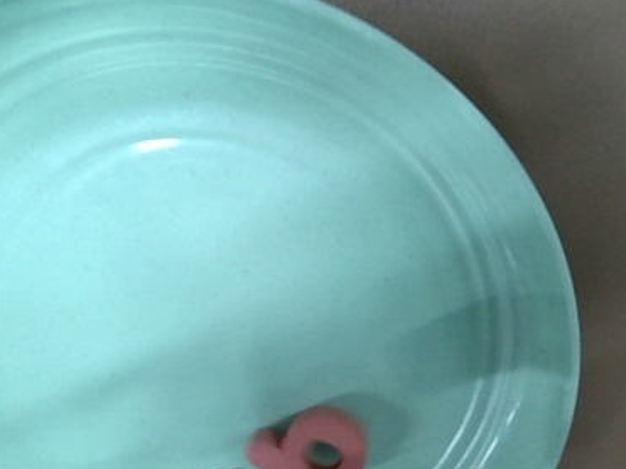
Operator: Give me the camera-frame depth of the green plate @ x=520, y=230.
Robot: approximately 15.1 cm
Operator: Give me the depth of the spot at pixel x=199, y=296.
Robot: approximately 17.7 cm
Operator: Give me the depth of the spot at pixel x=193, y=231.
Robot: approximately 17.1 cm
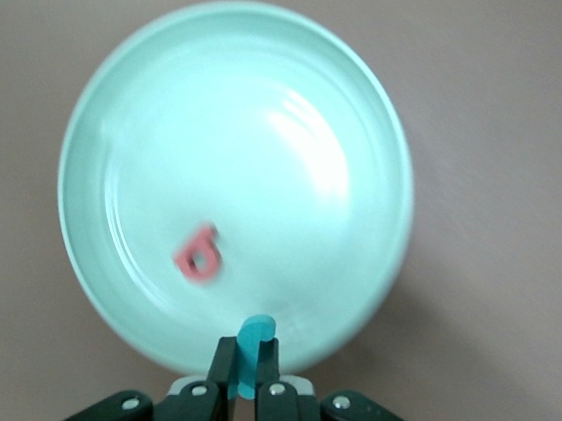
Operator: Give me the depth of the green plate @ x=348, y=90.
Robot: approximately 19.5 cm
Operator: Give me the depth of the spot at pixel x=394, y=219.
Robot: approximately 18.7 cm
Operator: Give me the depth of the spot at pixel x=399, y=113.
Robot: approximately 20.5 cm
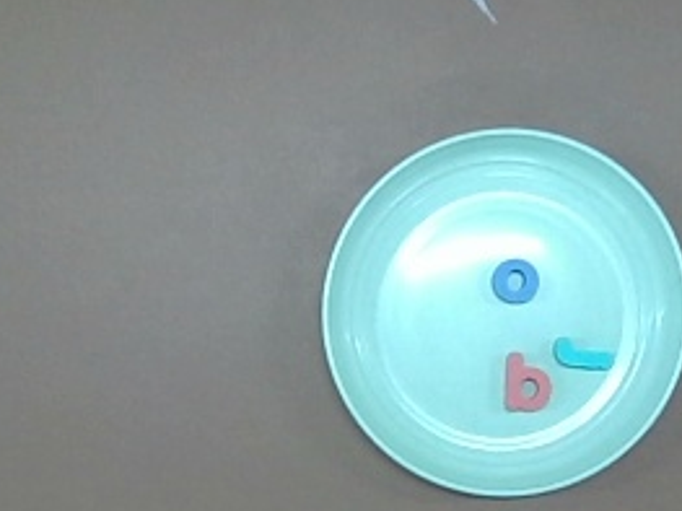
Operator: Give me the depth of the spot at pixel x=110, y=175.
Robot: approximately 58.1 cm
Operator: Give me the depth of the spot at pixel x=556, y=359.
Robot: approximately 55.5 cm
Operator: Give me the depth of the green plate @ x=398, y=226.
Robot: approximately 56.0 cm
